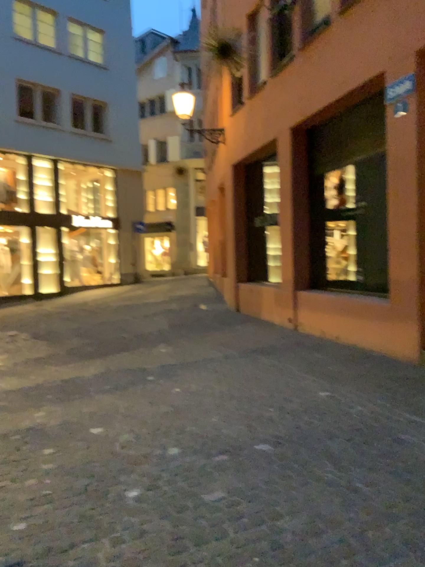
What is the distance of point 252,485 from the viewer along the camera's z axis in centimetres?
268

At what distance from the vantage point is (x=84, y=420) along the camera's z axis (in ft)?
13.4

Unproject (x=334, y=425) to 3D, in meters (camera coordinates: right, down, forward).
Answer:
(0.90, 1.08, 3.47)

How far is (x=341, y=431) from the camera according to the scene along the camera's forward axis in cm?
335

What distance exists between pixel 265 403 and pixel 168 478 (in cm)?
145

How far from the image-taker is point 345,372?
4902mm

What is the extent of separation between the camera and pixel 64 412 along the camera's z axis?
4.40 m

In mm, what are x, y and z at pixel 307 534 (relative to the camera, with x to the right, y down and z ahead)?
(443, 1180, 2182)

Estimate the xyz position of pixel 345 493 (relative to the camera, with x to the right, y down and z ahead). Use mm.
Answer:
(708, 1147, 2510)

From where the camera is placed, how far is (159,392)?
15.5 feet

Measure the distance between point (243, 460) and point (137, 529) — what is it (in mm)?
879

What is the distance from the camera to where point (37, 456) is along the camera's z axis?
3355 mm

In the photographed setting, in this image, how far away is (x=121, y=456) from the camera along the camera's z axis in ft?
10.6

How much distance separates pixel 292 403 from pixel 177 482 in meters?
1.55

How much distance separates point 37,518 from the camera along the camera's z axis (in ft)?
8.28
